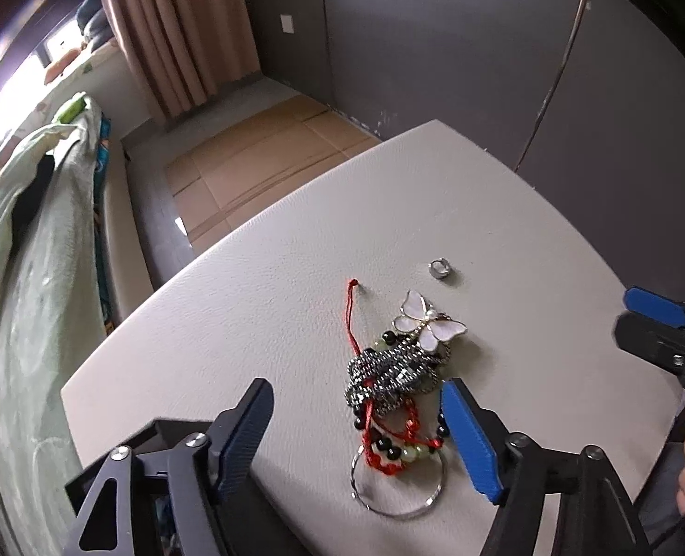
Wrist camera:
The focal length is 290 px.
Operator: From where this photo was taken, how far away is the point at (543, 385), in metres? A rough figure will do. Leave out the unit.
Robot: 0.13
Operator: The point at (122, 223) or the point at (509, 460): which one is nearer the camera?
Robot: point at (509, 460)
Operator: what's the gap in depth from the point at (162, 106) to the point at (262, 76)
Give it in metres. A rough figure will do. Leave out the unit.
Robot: 0.27
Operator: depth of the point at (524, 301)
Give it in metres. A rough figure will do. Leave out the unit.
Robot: 0.16
